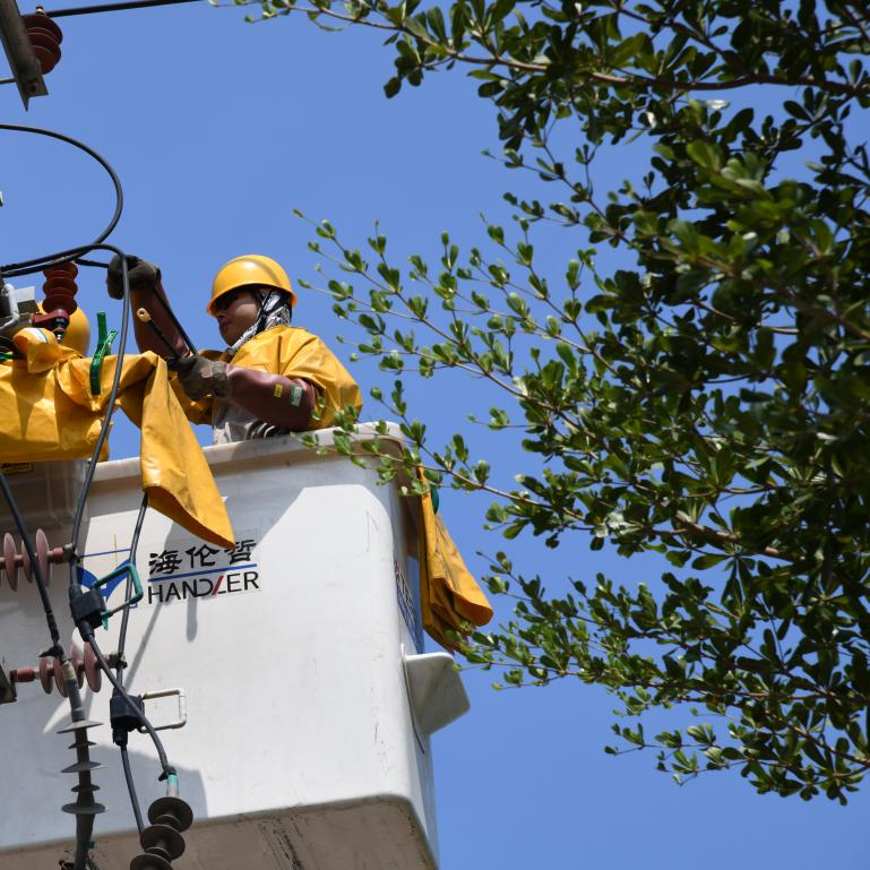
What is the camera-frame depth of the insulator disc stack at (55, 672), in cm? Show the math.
Edge pixels: (9, 674), (100, 665)
Actual size across the view ≈ 27.1 cm
Size in the image = √((100 − 9)² + (674 − 665)²) = 91 px
Focal length ≈ 3490 px
Distance = focal length × actual size ÷ size in the image = 3490 × 27.1 ÷ 91 = 1039.3 cm
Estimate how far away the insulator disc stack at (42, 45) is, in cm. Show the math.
Edge pixels: (36, 9), (56, 66)
Actual size across the view ≈ 21.9 cm
Size in the image = √((56 − 36)² + (66 − 9)²) = 60 px
Distance = focal length × actual size ÷ size in the image = 3490 × 21.9 ÷ 60 = 1273.8 cm
